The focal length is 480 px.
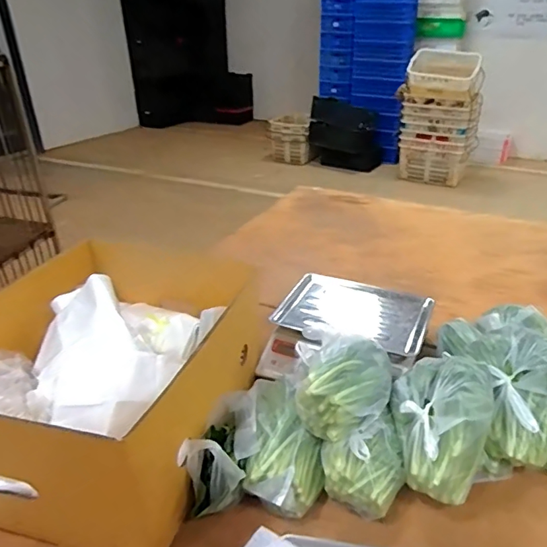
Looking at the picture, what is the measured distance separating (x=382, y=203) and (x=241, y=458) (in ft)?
4.933

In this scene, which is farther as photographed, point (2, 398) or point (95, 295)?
point (95, 295)

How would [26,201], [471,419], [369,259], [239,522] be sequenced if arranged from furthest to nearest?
1. [26,201]
2. [369,259]
3. [239,522]
4. [471,419]

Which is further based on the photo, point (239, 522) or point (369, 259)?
point (369, 259)

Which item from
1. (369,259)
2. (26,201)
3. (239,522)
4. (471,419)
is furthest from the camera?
(26,201)

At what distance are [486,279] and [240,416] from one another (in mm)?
975

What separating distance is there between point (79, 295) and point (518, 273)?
124.8cm

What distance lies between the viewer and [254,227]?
1.823 metres

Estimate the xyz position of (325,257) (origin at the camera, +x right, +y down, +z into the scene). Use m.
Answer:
(0.184, -0.046, 1.594)

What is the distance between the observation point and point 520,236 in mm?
1719

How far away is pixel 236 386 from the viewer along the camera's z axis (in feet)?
2.951

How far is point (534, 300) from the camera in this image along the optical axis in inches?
51.91

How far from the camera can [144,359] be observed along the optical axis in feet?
2.745

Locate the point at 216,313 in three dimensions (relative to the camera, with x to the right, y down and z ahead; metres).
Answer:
(-0.087, 0.068, 0.791)

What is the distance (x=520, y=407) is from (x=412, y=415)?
0.185 meters

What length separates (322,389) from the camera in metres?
0.783

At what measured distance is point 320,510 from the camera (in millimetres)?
773

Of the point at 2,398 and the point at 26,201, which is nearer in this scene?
the point at 2,398

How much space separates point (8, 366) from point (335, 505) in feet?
1.934

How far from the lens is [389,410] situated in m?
0.817

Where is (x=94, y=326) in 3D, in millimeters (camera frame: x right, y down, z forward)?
(-306, 95, 869)

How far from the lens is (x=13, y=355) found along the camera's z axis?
0.867 metres

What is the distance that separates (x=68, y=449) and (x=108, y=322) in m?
0.231
